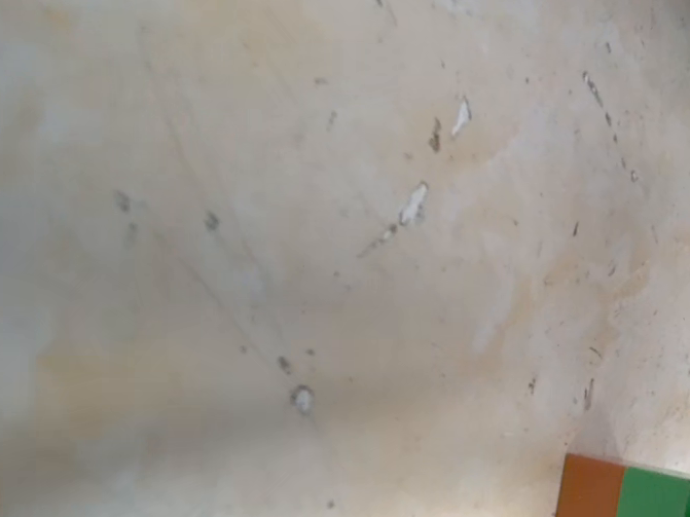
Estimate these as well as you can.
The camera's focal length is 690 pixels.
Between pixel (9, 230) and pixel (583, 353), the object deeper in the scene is pixel (583, 353).
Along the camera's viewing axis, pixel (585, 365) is 7.0 inches out.
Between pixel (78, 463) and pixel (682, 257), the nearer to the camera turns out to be pixel (78, 463).
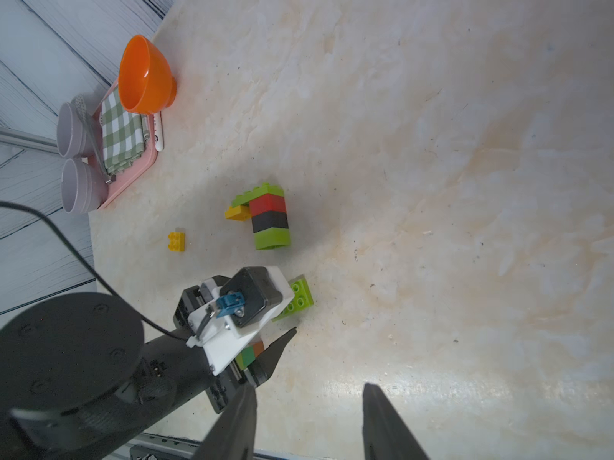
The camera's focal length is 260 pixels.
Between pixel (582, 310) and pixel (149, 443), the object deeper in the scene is pixel (149, 443).
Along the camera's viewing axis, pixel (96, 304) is 5.2 inches out.
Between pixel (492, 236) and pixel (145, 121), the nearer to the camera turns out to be pixel (492, 236).
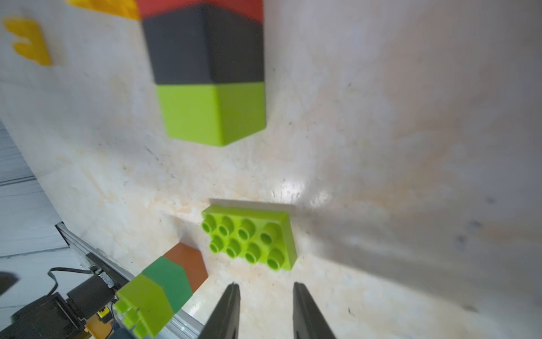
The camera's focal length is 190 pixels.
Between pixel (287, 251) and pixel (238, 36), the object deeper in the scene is pixel (287, 251).
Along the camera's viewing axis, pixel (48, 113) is 9.3 inches out.
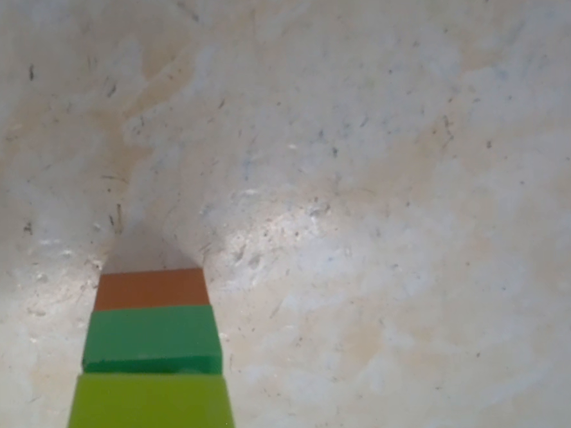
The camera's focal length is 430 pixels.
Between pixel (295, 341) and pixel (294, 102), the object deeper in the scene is pixel (295, 341).
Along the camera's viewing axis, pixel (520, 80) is 5.5 inches out.
